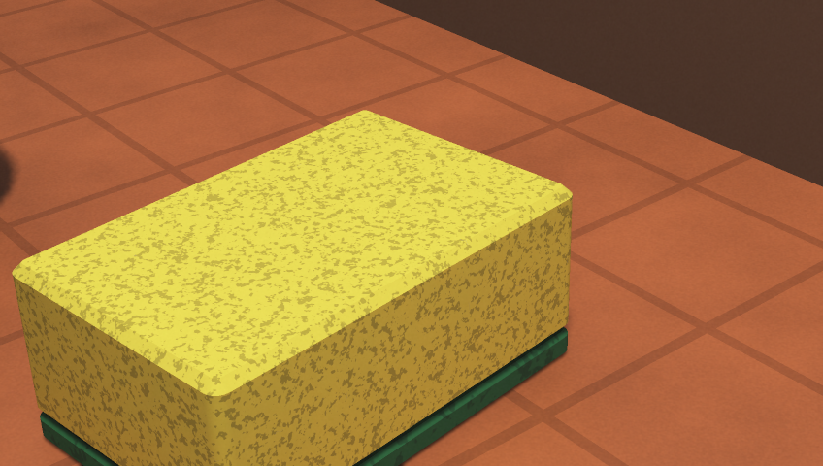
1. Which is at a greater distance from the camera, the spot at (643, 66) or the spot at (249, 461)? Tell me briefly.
The spot at (643, 66) is the more distant one.
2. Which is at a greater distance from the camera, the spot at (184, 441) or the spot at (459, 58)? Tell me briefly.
The spot at (459, 58) is the more distant one.
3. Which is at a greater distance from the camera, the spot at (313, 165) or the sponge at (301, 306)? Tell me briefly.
The spot at (313, 165) is the more distant one.
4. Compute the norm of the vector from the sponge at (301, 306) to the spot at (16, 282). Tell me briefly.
I get 0.057 metres.
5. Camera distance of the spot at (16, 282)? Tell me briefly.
Around 0.262 metres.
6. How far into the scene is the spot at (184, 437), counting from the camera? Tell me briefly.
Close to 0.238 metres.
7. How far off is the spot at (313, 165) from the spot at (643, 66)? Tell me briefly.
Close to 0.406 metres.
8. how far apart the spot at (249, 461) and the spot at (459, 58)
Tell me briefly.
It's about 0.237 metres.
